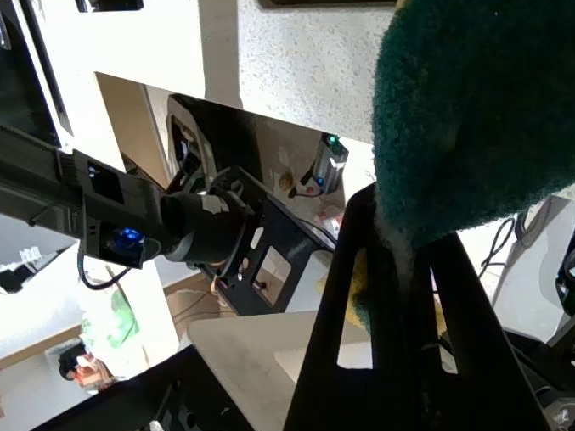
What's the camera depth reading for the surface at [62, 83], in meters?
Answer: 1.348
Depth estimate for the surface at [51, 394], please. In meters, please.
Answer: 4.885
Is the surface at [263, 75] in excess of 0.2 meters from the lens?
Answer: yes
How far is the surface at [62, 83] away from the surface at [313, 82], in meters?
Answer: 1.063
What is the Euclidean distance between the surface at [252, 58] and the surface at [263, 75], in meters?
Answer: 0.021
From the camera's point of view, is the surface at [252, 58] or the surface at [313, 82] farther away?
Answer: surface at [252, 58]
Estimate the camera's range to the surface at [146, 237]. In meters, please.
Answer: 0.599
